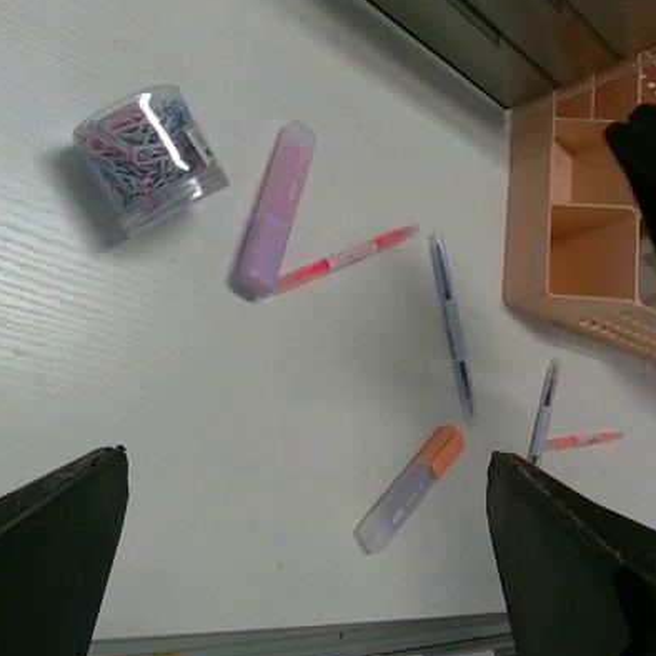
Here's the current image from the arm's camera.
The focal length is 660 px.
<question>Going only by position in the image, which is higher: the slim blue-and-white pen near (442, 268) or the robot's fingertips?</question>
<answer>the slim blue-and-white pen near (442, 268)</answer>
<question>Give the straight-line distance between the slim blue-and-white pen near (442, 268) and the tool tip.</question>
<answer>around 15.3 inches</answer>
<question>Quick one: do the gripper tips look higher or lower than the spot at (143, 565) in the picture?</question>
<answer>higher</answer>
